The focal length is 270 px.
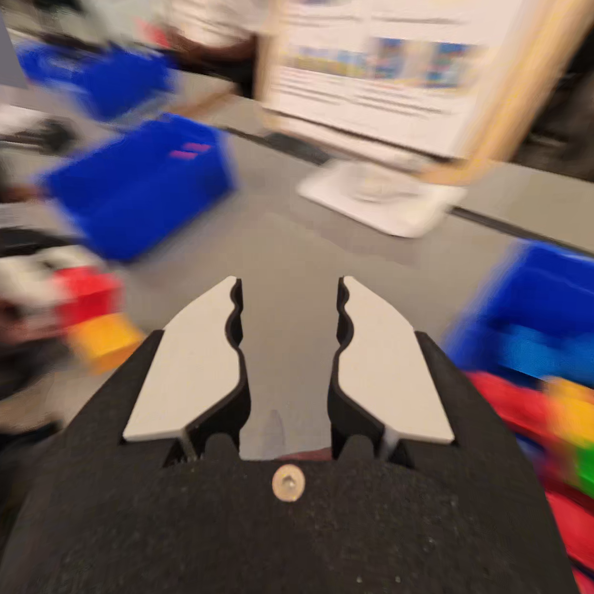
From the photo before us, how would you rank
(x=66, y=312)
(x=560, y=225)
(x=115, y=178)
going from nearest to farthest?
(x=66, y=312)
(x=560, y=225)
(x=115, y=178)

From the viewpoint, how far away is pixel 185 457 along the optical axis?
0.06 m

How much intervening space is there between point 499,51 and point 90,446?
378 mm

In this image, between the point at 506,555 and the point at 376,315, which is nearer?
the point at 506,555

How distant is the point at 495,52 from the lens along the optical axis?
239mm

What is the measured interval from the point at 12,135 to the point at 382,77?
1.15m

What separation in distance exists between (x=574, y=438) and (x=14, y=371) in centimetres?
58.0

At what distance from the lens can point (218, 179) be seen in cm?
49.8

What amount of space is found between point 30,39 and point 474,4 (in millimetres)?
2232

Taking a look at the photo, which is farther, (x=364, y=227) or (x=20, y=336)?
(x=364, y=227)

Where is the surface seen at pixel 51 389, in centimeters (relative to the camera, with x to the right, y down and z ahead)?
(-31.3, 11.7, 33.4)

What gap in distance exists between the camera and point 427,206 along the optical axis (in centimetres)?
43.5

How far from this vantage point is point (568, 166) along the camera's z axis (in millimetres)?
1527

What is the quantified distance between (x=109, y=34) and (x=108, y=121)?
358.7 centimetres

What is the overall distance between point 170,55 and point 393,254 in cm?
134.3

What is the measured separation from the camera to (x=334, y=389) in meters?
0.07

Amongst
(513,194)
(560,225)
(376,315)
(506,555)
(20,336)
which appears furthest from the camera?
(513,194)

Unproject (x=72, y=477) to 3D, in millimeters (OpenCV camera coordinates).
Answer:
(-45, 36, 52)

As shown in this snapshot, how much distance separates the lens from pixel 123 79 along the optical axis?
2.478 feet

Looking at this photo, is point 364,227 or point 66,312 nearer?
point 66,312

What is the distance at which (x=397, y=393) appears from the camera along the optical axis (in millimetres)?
71

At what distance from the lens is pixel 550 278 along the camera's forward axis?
0.822 ft

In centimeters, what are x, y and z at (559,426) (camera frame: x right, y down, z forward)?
(21.1, 10.4, 21.8)
